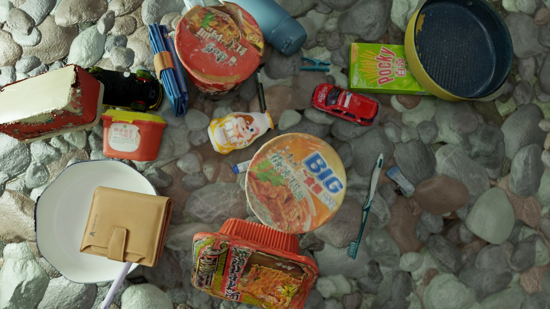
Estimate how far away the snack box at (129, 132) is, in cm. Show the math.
Edges: (102, 125), (166, 125)
True size ~ 10.7 cm
Size in the image = 166 - 102 = 64 px
Focal length ~ 390 px
Depth = focal length * true size / size in the image = 390 * 10.7 / 64 = 65.2 cm
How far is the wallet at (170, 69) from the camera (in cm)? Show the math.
Edges: (155, 22), (180, 116)
True size ~ 16.2 cm
Size in the image = sqrt((180 - 155)**2 + (116 - 22)**2) = 97 px
Depth = focal length * true size / size in the image = 390 * 16.2 / 97 = 65.1 cm
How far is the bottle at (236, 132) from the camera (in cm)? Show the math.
Edges: (209, 140), (271, 119)
True size ~ 11.2 cm
Size in the image = sqrt((271 - 209)**2 + (140 - 119)**2) = 65 px
Depth = focal length * true size / size in the image = 390 * 11.2 / 65 = 67.2 cm
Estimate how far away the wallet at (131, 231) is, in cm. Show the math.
Edges: (87, 217), (165, 235)
True size ~ 12.4 cm
Size in the image = sqrt((165 - 87)**2 + (235 - 217)**2) = 80 px
Depth = focal length * true size / size in the image = 390 * 12.4 / 80 = 60.5 cm
